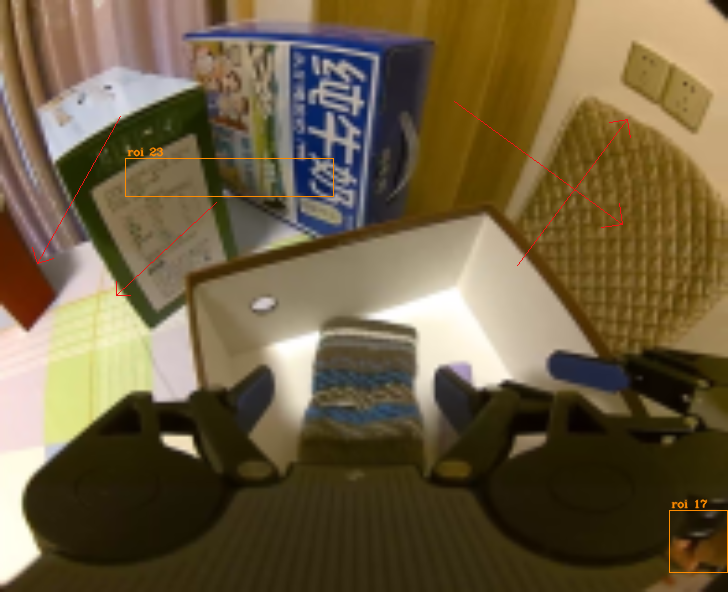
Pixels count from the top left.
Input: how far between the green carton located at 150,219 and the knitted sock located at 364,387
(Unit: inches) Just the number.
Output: 8.6
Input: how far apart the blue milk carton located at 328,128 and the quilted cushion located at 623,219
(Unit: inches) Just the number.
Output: 20.1
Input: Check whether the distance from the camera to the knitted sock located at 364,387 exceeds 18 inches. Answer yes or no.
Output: no
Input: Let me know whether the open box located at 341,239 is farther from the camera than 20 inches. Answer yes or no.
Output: no
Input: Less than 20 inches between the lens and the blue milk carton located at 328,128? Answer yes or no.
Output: yes
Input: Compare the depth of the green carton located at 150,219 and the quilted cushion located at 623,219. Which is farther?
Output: quilted cushion
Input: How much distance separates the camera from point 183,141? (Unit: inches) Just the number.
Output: 8.6
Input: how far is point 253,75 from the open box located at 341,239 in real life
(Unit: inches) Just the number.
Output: 7.8
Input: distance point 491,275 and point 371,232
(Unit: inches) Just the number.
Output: 5.1
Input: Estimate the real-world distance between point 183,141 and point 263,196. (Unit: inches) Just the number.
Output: 7.0
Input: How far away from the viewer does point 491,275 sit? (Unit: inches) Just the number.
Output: 11.5
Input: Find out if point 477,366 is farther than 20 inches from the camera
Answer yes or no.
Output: no
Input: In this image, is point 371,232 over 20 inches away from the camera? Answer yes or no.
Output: no
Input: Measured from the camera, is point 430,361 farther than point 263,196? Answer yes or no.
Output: no
